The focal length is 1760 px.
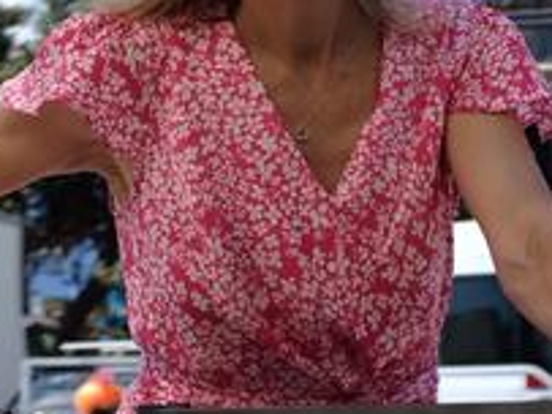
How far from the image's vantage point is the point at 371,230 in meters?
1.88

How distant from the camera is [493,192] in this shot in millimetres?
1913

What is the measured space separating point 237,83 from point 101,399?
9224 millimetres

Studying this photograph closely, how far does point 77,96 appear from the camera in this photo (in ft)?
6.32

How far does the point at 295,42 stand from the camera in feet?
6.54

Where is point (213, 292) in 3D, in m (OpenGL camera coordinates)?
(-0.07, -0.09, -1.88)

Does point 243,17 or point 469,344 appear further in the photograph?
point 469,344

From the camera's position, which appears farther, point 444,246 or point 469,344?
point 469,344

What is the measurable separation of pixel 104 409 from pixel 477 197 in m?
9.29

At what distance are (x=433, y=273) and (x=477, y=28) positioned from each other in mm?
302

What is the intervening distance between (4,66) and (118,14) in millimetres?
26895

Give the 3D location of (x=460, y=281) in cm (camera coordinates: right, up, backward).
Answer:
(108, -44, -1020)

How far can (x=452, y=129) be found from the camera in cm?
194

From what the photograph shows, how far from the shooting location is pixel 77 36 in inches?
77.4

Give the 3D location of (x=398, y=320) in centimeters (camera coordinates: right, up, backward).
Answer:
(13, -12, -189)

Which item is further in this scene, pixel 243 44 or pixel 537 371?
pixel 537 371

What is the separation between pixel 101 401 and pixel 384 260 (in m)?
9.27

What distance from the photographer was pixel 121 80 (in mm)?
1945

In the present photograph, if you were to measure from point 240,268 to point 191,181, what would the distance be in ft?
0.36

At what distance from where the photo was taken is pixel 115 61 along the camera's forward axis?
1.95 metres

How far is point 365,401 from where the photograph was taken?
1906mm
